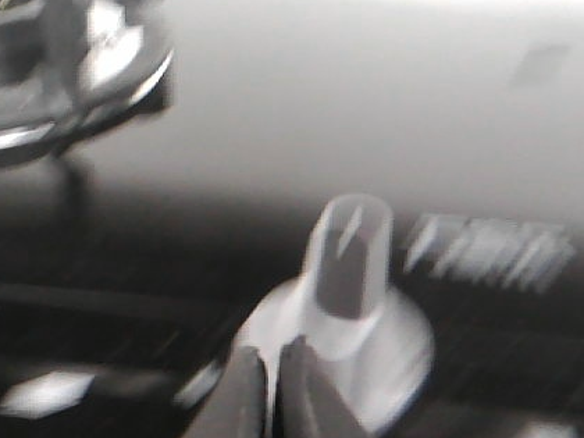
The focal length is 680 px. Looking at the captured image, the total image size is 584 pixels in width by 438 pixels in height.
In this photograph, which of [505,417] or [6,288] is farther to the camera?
[6,288]

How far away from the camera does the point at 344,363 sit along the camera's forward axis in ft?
0.57

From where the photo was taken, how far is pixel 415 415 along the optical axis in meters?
0.17

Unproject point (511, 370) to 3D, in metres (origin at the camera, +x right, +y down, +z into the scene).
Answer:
(0.056, 0.038, 0.178)

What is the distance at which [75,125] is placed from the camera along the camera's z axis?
265mm

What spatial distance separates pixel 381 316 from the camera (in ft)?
0.63

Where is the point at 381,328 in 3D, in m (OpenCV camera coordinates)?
(0.024, 0.030, 0.187)

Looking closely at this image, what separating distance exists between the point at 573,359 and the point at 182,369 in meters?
0.10

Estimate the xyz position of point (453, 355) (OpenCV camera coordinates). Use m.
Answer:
(0.042, 0.035, 0.181)

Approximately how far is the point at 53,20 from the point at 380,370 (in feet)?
0.51

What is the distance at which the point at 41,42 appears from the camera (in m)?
0.28

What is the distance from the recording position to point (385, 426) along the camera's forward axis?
0.16 m

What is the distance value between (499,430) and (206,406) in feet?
0.32

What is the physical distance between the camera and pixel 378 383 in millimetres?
171

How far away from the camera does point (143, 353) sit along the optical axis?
0.561 ft

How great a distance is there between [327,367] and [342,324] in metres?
0.02

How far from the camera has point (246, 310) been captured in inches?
7.39

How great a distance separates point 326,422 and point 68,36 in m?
0.19

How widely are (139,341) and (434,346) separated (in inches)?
3.03
